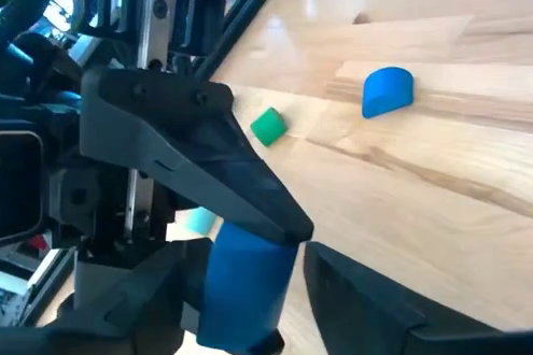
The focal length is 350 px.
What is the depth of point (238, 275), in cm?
9.0
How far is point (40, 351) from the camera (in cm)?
3.5
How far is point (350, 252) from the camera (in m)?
0.244
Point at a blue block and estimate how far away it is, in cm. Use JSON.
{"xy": [389, 84], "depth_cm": 26.9}
